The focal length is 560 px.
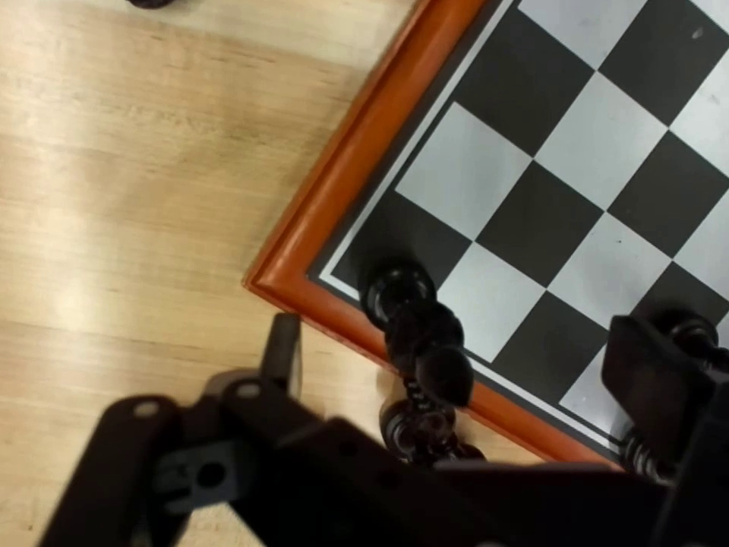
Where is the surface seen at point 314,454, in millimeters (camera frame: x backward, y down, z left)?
(-88, 29, 8)

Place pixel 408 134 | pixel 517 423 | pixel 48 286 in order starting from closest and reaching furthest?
pixel 408 134 → pixel 48 286 → pixel 517 423

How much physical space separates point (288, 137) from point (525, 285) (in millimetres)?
117

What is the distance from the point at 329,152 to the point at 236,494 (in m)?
0.141

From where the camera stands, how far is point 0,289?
9.30 inches

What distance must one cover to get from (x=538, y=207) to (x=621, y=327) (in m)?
0.084

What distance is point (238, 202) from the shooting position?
0.769 feet

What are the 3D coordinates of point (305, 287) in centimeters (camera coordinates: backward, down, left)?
(-23.2, 0.6, 2.5)

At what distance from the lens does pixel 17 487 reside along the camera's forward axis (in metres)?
0.266

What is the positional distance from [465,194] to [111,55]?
14.8 cm

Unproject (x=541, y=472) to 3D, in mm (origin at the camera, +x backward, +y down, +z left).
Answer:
(-96, 34, -30)

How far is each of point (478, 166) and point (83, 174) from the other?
0.160 m

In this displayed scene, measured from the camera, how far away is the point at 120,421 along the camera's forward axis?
10.1 centimetres

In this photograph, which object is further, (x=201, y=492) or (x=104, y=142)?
(x=104, y=142)

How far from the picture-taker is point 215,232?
0.778 feet

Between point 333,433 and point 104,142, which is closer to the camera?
point 333,433

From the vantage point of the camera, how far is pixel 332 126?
229 millimetres

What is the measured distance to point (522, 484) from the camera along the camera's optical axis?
0.092 meters

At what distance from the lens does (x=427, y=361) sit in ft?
0.532

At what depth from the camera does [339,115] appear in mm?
228

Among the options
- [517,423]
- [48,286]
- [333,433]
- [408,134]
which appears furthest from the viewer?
[517,423]

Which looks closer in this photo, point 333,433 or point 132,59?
point 333,433

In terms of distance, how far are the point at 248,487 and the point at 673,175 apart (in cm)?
20.7
